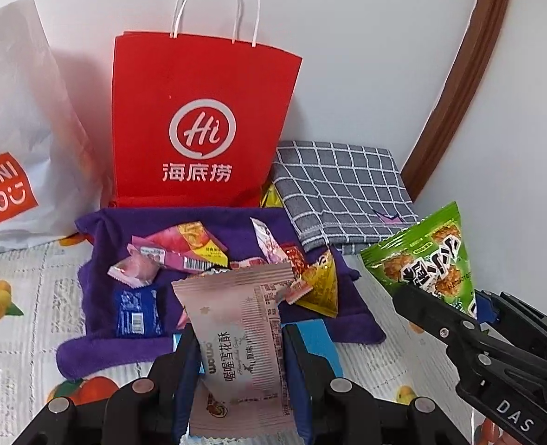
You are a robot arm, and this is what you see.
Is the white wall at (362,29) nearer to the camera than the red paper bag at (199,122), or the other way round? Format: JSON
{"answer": "red paper bag"}
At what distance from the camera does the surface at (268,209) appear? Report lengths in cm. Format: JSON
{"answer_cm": 45.2}
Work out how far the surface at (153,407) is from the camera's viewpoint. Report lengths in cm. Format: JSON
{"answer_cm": 6.3}
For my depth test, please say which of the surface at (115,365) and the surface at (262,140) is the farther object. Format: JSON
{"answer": "surface at (262,140)"}
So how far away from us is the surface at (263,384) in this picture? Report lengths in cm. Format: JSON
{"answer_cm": 9.8}
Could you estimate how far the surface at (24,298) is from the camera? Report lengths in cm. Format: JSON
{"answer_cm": 23.7}
